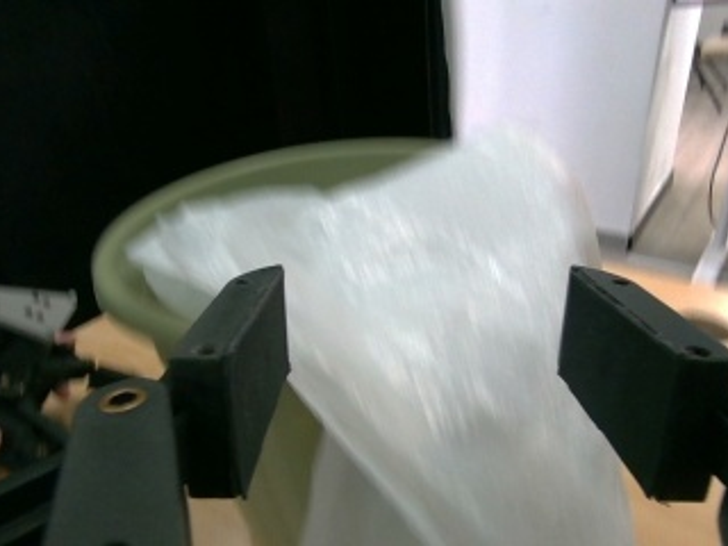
Which is the more faraway one, the spot at pixel (x=23, y=244) or the spot at pixel (x=674, y=274)? -> The spot at pixel (x=674, y=274) is deeper.
Need depth of the spot at pixel (x=604, y=35) from the camera. Use centimetres. -> I'd estimate 152.8 cm.
Estimate the camera's range to the spot at pixel (x=51, y=237). Use centimetres. -> Close to 114.2 cm.
Looking at this photo, is the spot at pixel (x=704, y=158) or the spot at pixel (x=46, y=203) farther from where the picture was taken? -> The farther one is the spot at pixel (x=704, y=158).
Along the viewing direction, how far away is the spot at pixel (x=96, y=326) (centimetres)? -> Maybe 55.1 cm.
Determine the distance from the spot at pixel (x=51, y=237) to the spot at pixel (x=674, y=274). Use centimetres. -> Approximately 179.8 cm.
How much distance lies between the spot at pixel (x=604, y=35) and the spot at pixel (x=704, y=158), point to point (centimetres)? -> Just about 140.7 cm.
